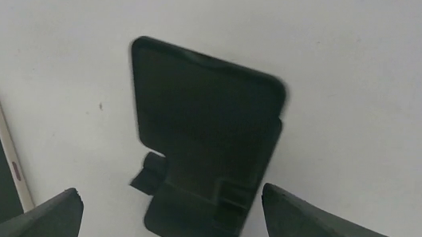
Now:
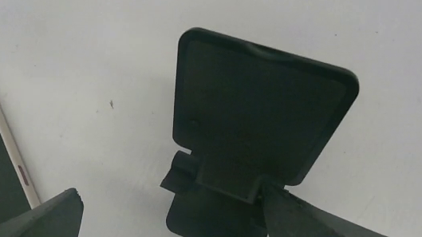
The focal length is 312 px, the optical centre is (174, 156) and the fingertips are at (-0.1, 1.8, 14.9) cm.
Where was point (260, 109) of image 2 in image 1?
[206, 112]
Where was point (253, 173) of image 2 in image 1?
[213, 175]
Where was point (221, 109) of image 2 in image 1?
[174, 112]
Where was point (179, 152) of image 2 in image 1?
[150, 154]
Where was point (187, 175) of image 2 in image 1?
[156, 176]
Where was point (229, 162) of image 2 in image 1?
[190, 163]
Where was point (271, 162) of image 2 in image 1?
[225, 164]
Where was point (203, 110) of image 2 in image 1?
[160, 113]
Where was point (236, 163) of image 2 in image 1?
[196, 165]
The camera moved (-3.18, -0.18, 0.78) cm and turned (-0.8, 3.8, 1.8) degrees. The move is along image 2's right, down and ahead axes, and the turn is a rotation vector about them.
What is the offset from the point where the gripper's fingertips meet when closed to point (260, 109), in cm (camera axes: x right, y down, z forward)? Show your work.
In image 1: (206, 112)
Lens distortion: small
Without the rotation = (206, 112) rotated by (0.8, -3.8, -1.8) degrees = (184, 107)
Disparity in x = 184 - 260 = -76 px
Pixels from centre = 184 - 174 = 10 px
Depth = (focal length * move right - pixels from centre * move ahead) / disparity = (312 * (-3.18) - 10 * 0.78) / (-76) = (-992.16 - 7.8) / (-76) = -999.96 / (-76) = 13.2 cm
Right of the camera = (x - centre x) * depth / focal length = (260 - 174) * 13.2 / 312 = 3.6 cm
Down from the camera = (y - centre y) * depth / focal length = (109 - 156) * 13.2 / 312 = -2.0 cm
Offset = (right, down, depth) - fingertips = (3.6, -2.0, 13.2) - (-0.1, 1.8, 14.9) = (3.7, -3.8, -1.7) cm
Would closing now pinch that exact spot? no
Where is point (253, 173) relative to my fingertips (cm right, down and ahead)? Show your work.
In image 1: (213, 175)
Lens distortion: small
Without the rotation = (213, 175) rotated by (0.8, -3.8, -1.8) degrees = (193, 170)
Disparity in x = 193 - 253 = -60 px
Pixels from centre = 193 - 174 = 19 px
Depth = (focal length * move right - pixels from centre * move ahead) / disparity = (312 * (-3.18) - 19 * 0.78) / (-60) = (-992.16 - 14.82) / (-60) = -1006.98 / (-60) = 16.8 cm
Right of the camera = (x - centre x) * depth / focal length = (253 - 174) * 16.8 / 312 = 4.3 cm
Down from the camera = (y - centre y) * depth / focal length = (173 - 156) * 16.8 / 312 = 0.9 cm
Offset = (right, down, depth) - fingertips = (4.3, 0.9, 16.8) - (-0.1, 1.8, 14.9) = (4.4, -0.9, 1.9) cm
Would closing now pinch that exact spot? no
